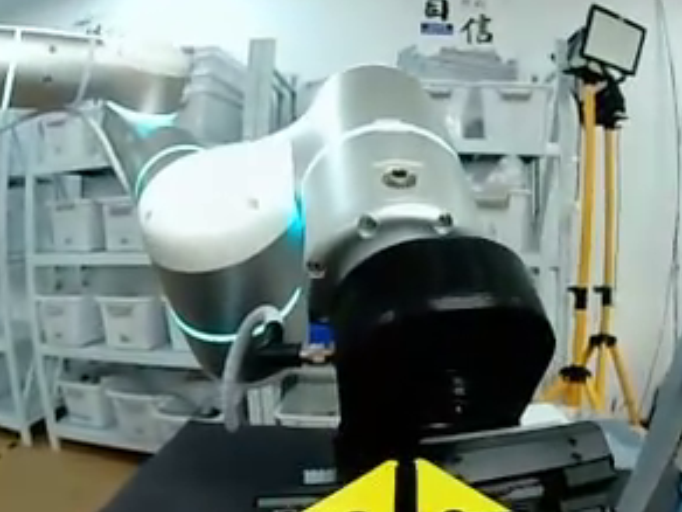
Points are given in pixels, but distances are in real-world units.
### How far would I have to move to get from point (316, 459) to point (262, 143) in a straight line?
Estimated: 44.1 cm.

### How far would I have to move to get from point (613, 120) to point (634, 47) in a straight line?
Estimated: 33.8 cm.

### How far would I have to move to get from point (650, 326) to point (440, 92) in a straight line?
Estimated: 161.9 cm.

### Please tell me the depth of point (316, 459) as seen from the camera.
60.3 cm from the camera.

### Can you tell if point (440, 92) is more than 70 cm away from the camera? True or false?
true

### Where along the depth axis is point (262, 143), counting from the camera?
Around 31.9 cm.

